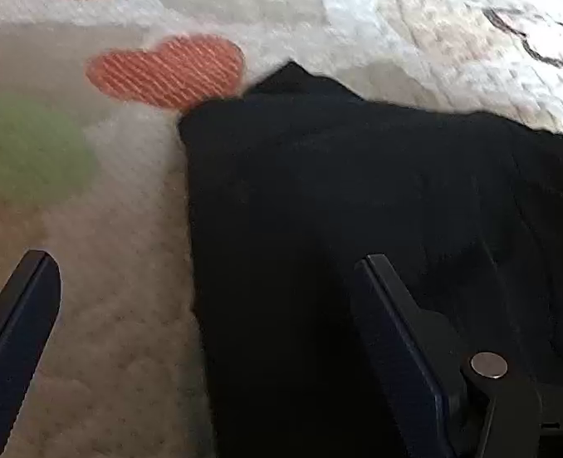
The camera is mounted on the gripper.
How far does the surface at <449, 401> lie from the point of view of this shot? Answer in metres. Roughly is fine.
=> The surface at <449, 401> sits about 0.08 m away.
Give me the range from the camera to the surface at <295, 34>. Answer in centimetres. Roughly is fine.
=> The depth is 32 cm.
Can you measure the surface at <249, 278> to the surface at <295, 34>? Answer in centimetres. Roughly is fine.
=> It's about 23 cm.
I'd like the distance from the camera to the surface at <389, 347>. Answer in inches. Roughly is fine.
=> About 4 in.
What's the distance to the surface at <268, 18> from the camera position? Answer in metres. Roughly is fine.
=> Maybe 0.33 m.
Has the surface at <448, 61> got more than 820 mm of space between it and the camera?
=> no
